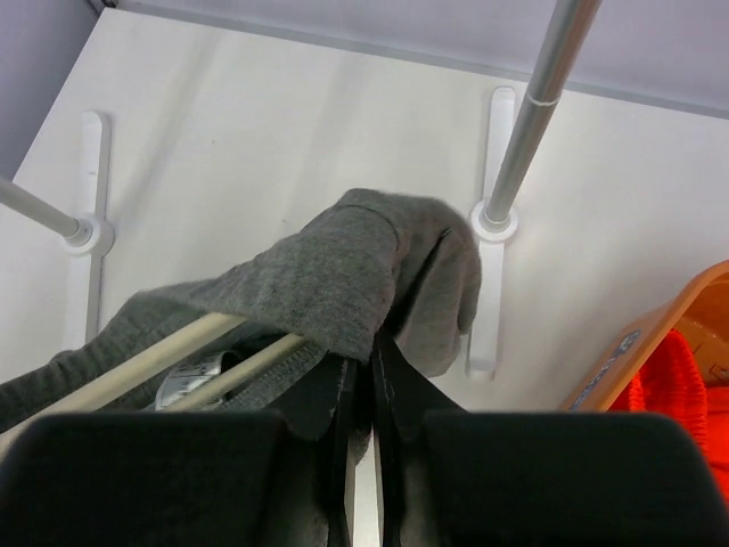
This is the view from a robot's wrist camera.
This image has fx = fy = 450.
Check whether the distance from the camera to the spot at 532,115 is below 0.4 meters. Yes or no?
yes
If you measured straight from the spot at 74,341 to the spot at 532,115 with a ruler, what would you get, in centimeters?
54.8
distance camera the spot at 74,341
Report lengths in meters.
0.527
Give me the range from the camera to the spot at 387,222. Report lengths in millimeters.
152
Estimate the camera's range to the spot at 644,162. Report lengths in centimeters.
55.4
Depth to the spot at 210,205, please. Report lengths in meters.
0.584
